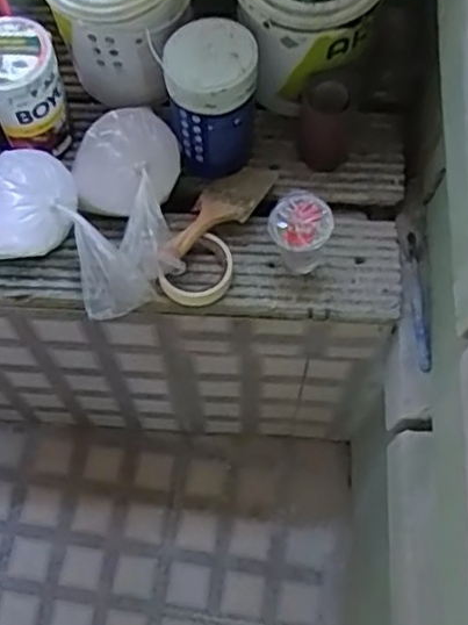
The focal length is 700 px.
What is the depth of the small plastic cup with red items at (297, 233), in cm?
85.0
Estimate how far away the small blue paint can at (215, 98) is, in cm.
86.8
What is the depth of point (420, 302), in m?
0.870
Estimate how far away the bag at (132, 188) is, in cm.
86.0
